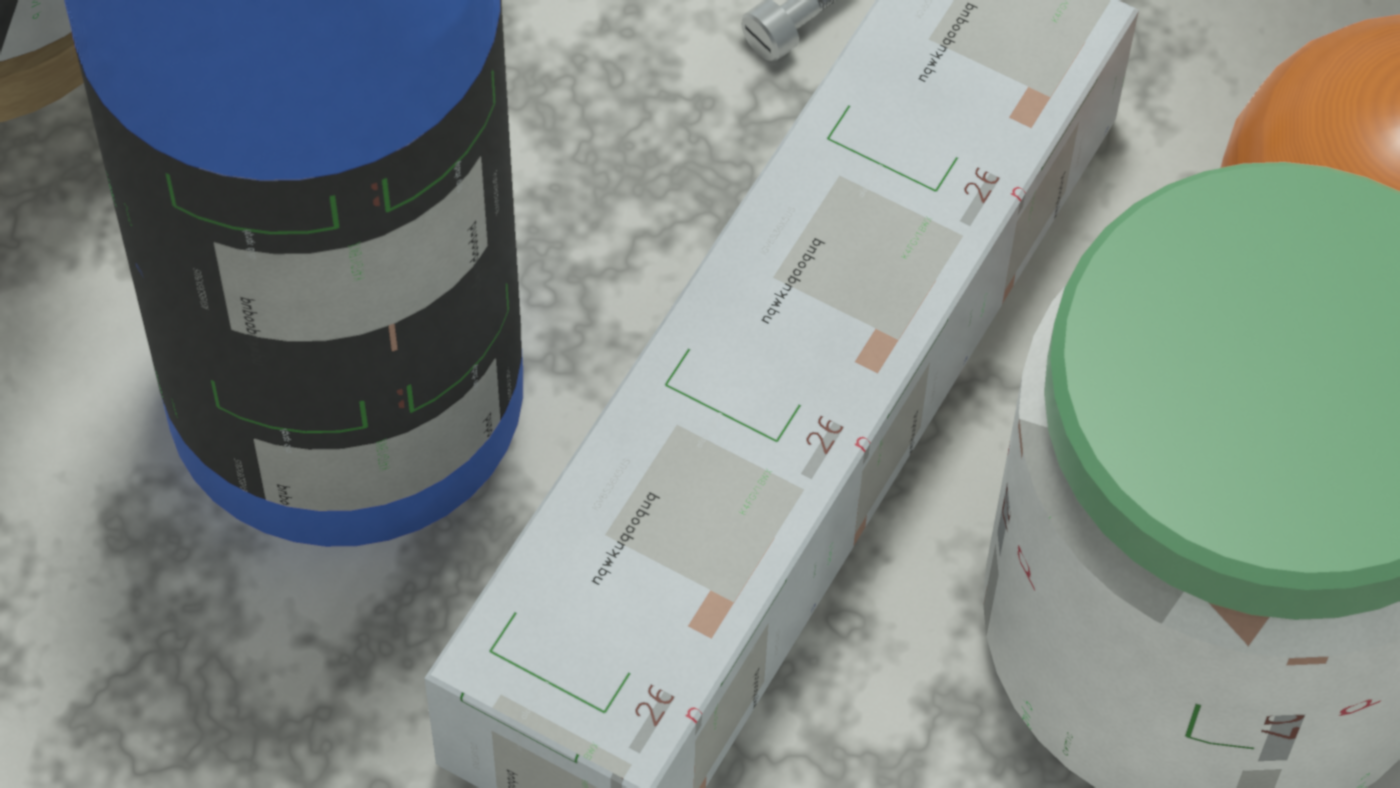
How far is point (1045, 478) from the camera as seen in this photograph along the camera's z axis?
23.09 inches

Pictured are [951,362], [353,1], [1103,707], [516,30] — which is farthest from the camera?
[516,30]

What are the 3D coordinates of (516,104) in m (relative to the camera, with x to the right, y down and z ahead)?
(-0.036, -0.057, 0.715)

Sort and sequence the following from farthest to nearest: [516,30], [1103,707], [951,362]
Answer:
[516,30]
[951,362]
[1103,707]

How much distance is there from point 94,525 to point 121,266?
0.183ft

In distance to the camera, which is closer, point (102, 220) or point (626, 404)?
point (626, 404)

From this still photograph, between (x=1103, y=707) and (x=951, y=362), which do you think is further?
(x=951, y=362)

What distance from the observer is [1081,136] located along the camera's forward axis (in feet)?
2.257

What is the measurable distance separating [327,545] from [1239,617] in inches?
7.15

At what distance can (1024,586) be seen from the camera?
24.15 inches

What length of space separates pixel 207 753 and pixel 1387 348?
0.223 m

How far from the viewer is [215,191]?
0.561 meters

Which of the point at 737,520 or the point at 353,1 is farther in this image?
the point at 737,520

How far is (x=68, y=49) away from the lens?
657mm

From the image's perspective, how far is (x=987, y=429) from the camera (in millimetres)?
682

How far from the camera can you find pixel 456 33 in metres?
0.547

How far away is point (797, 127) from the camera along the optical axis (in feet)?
2.188

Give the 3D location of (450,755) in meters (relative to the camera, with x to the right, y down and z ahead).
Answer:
(-0.044, 0.064, 0.639)

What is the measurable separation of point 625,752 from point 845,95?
13.8 cm

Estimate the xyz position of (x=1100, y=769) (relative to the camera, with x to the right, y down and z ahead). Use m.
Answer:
(0.070, 0.066, 0.633)

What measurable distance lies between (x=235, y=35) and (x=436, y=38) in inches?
1.23

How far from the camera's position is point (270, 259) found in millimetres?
576

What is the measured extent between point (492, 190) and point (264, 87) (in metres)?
0.071
